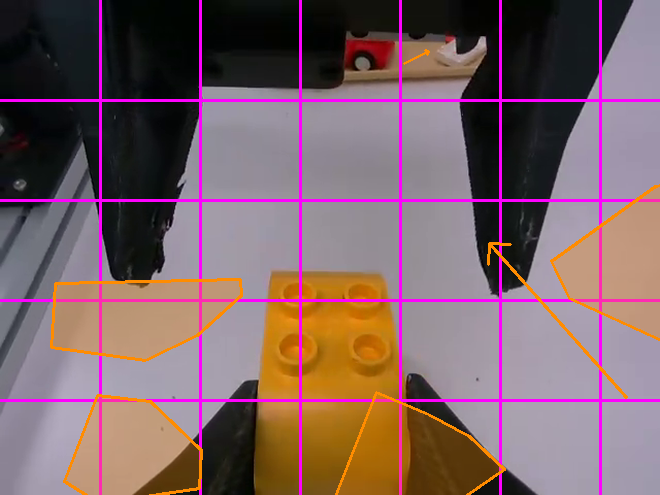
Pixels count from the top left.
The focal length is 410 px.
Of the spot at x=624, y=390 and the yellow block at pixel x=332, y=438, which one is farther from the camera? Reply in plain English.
The spot at x=624, y=390 is the more distant one.
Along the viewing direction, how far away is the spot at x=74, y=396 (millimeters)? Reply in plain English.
Looks like 280 millimeters.
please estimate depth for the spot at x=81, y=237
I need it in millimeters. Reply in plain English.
It's roughly 355 millimeters from the lens.
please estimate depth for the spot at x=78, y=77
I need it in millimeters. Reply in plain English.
83 millimeters or so.
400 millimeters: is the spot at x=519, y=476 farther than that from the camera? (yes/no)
no
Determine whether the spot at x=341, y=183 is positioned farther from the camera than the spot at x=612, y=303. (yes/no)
yes
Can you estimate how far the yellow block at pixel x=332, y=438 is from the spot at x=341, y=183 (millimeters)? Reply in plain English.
Looks like 307 millimeters.
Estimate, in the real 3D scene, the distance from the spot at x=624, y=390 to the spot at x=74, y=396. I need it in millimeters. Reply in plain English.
approx 371 millimeters
